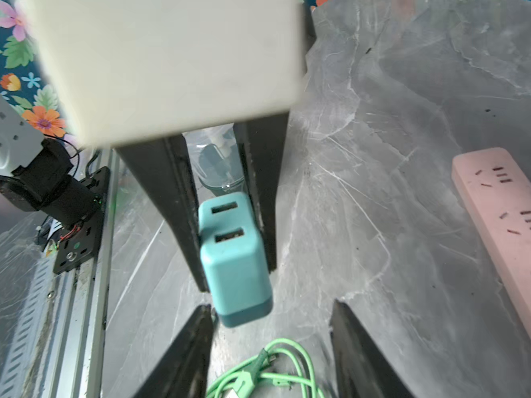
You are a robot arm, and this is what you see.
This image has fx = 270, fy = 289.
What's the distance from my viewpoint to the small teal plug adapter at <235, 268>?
That's 10.5 centimetres.
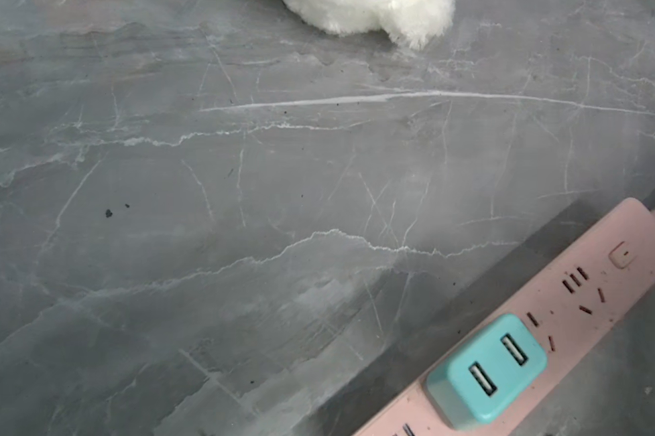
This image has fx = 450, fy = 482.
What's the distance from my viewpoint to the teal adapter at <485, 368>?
That's 17.7 centimetres.
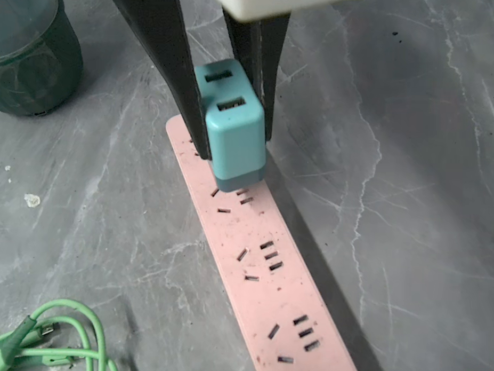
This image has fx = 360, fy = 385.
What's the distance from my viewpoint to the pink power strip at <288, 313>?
That's 17.6 centimetres.
